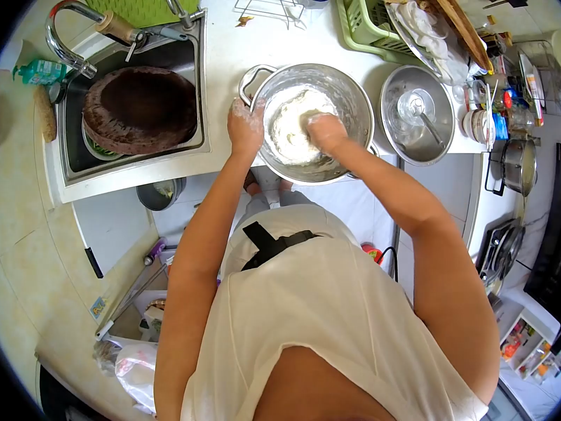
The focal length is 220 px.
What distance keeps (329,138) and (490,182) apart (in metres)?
0.873

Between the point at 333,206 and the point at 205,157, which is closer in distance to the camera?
the point at 205,157

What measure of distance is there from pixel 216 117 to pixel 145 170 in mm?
257

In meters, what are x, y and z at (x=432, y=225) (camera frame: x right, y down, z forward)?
(0.212, 0.024, 0.247)

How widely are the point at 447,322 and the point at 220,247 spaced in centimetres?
34.1

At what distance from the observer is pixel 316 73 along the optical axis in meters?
0.404

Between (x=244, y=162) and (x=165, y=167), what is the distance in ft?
1.002

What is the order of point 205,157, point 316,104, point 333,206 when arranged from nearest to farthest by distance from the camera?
1. point 316,104
2. point 205,157
3. point 333,206

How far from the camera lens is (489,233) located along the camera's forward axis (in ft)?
2.312

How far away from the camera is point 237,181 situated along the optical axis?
14.45 inches

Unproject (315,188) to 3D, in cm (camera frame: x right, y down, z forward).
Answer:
(23.2, -14.0, 139.4)

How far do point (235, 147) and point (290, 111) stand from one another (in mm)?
171

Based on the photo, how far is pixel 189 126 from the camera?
528 mm

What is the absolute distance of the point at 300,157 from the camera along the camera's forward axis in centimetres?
53.1

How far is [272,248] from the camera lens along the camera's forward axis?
0.372 metres

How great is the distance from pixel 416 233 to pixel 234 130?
0.352 metres

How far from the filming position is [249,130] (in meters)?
0.353

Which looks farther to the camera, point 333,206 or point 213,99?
point 333,206

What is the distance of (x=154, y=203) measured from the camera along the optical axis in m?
1.319

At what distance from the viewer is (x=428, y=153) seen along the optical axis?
569 millimetres

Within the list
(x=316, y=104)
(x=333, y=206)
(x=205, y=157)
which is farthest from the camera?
(x=333, y=206)

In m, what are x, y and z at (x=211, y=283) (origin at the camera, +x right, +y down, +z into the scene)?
(-0.110, 0.116, 0.314)
